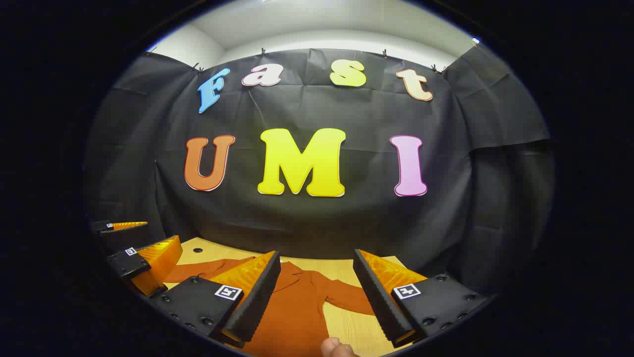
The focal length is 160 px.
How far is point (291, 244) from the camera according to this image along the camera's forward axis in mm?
661

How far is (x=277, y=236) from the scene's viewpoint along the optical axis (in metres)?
0.649

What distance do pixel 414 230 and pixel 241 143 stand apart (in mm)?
944

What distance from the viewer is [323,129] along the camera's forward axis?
651 millimetres

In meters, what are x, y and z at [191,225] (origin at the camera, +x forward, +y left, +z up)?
(0.678, 0.737, -0.285)

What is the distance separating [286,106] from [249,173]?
0.388 meters

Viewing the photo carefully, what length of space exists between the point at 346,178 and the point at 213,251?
2.483 feet

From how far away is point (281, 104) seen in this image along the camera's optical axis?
666mm

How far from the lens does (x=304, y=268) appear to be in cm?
57.6

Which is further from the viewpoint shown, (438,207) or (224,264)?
(438,207)

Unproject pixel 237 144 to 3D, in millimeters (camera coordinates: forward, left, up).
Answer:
(641, 364, 199)

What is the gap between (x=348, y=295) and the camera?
373mm

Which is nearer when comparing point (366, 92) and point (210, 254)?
point (210, 254)

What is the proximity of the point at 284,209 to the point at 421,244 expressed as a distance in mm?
716

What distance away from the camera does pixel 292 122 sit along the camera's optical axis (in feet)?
2.156

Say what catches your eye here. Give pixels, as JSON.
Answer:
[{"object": "table", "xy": [346, 327]}]

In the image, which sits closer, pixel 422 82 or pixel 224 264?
pixel 224 264

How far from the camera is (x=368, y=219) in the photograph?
0.635m
